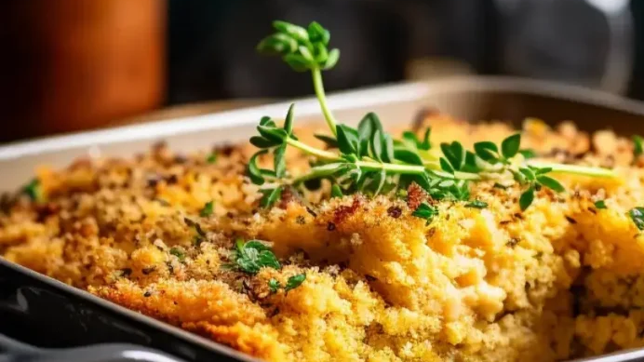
Q1. What's the distance from my viewpoint to the fresh thyme sprig at column 380, row 149? [inches]
A1. 14.1 in

Q2. What's the distance from my viewpoint to the point at column 442, row 282? [inches]
A2. 12.9 in

Q3. What's the distance from my viewpoint to the point at column 503, row 212? [inches]
A3. 13.6 in

Q4. What's the distance from my viewpoint to the point at column 536, row 219? [inches]
A4. 13.6 in

Q5. What's the distance from my viewpoint to the point at column 364, row 259? [inches]
A5. 13.0 in

